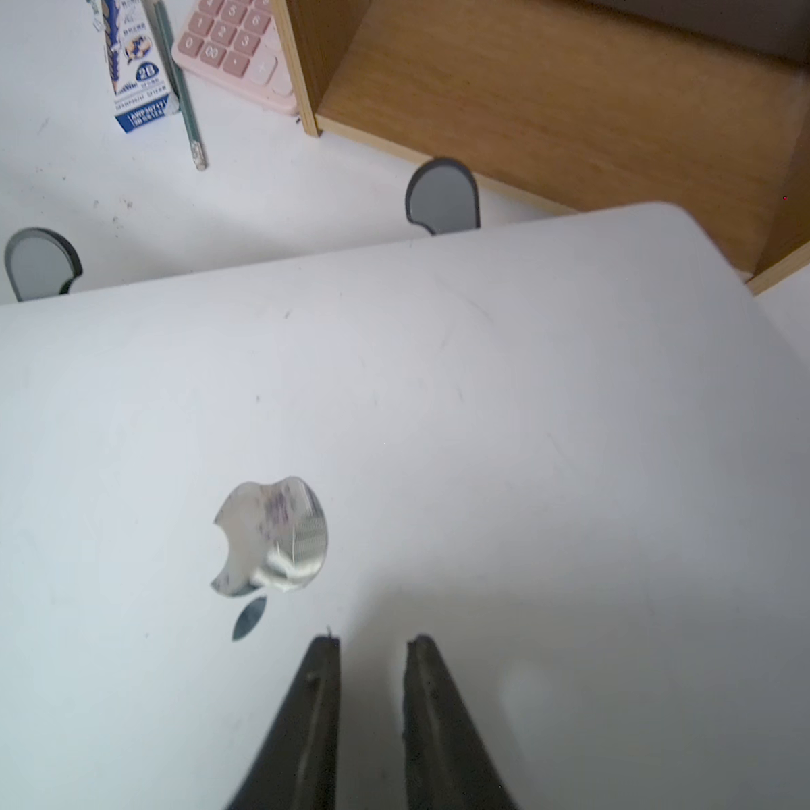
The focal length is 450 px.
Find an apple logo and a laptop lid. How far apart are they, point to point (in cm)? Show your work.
Apple logo: pixel (271, 536), depth: about 12.3 cm
Laptop lid: pixel (410, 393), depth: about 13.7 cm
Gap across the image: about 5.4 cm
Depth gap = 13.7 - 12.3 = 1.4 cm
Distance = sqrt(gap across the image^2 + depth gap^2) = sqrt(5.4^2 + 1.4^2) = 5.6 cm
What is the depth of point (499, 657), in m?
0.105
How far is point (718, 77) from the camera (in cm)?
30.0
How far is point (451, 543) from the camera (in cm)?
11.7
